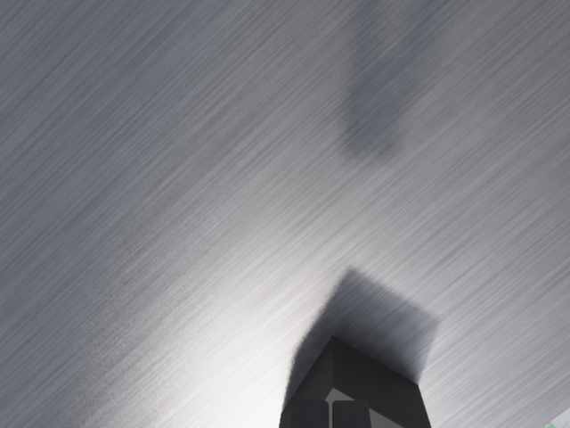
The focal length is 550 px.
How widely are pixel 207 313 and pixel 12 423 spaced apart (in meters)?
0.095

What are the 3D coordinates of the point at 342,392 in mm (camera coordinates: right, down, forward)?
(19, 57, 176)

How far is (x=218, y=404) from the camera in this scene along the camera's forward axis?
0.225m

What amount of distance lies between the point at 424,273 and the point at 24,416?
172 mm

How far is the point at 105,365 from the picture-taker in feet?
0.738

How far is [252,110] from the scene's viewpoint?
7.86 inches

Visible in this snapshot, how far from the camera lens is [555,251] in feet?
0.660

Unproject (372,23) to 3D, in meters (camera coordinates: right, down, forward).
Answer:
(0.031, -0.066, 0.190)

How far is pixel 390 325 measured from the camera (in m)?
0.212

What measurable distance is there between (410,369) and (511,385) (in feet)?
0.135

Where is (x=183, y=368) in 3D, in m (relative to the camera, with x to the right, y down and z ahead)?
(-0.040, 0.062, 0.223)

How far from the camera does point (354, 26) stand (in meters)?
0.191

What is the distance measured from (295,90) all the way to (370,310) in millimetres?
88

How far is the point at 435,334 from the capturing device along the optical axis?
21.1 cm

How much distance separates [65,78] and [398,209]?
0.130 meters

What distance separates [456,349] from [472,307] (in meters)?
0.018

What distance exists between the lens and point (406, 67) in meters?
0.192

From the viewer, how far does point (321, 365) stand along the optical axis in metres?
0.206
